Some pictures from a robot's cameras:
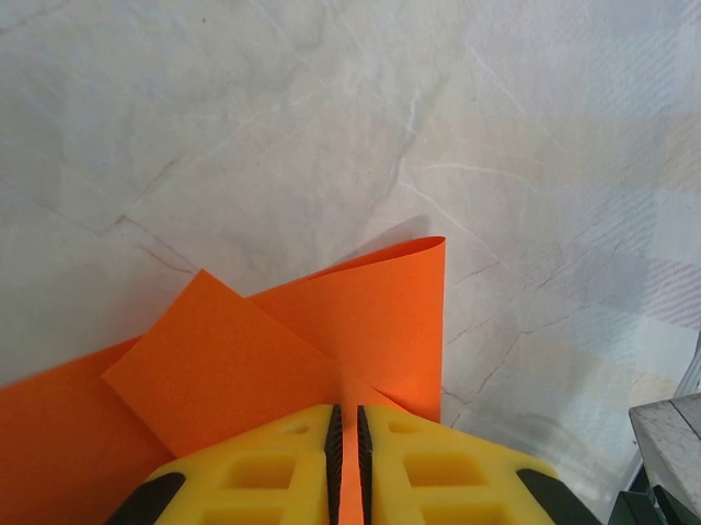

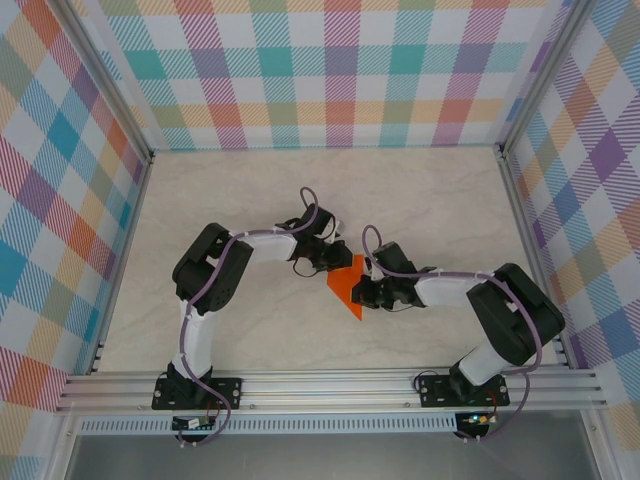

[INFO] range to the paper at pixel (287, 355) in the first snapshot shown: 3.2 inches
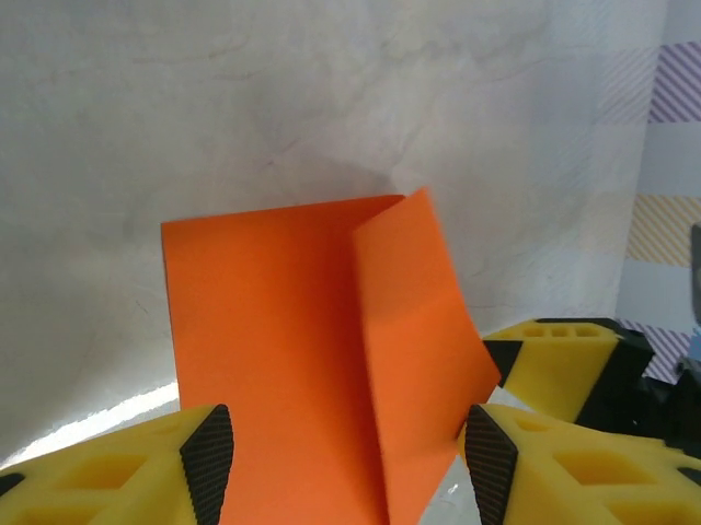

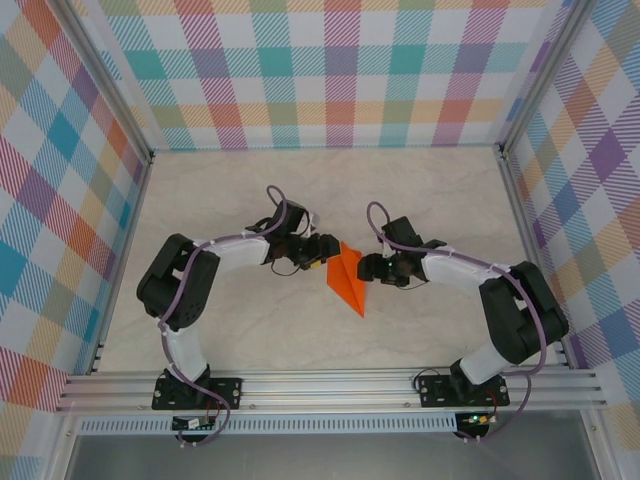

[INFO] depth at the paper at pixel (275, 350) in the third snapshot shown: 5.4 inches
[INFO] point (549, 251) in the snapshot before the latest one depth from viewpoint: 12.3 inches
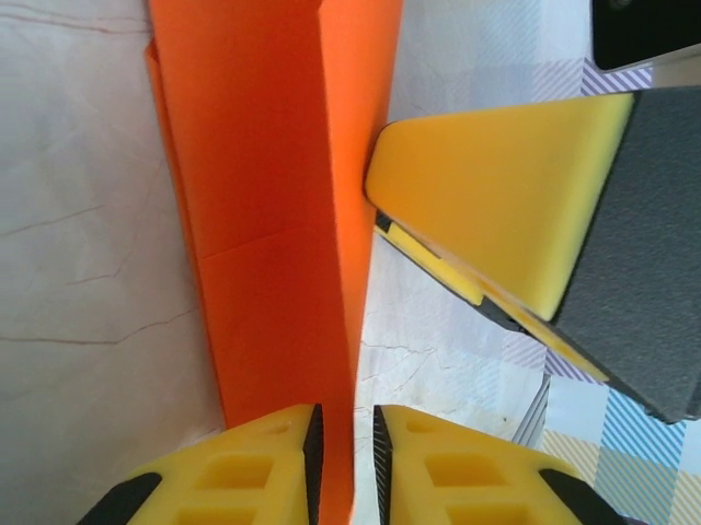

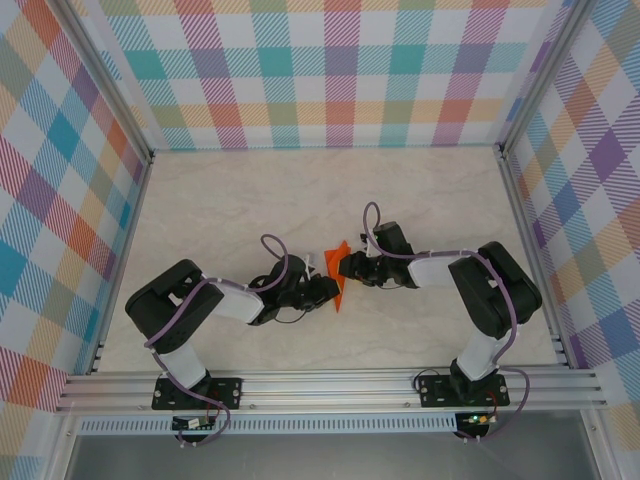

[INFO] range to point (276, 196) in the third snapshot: 5.0 inches
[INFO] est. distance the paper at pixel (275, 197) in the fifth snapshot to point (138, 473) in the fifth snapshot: 1.8 inches
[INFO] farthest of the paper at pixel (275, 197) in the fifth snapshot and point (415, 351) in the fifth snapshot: point (415, 351) in the fifth snapshot
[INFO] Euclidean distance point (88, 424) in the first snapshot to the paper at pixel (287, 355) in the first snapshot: 1.3 inches
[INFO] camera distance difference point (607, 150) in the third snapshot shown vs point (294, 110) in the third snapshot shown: 9.8 inches
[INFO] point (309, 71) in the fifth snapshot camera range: 2.5 inches
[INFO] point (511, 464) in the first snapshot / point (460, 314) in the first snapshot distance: 2.5 inches
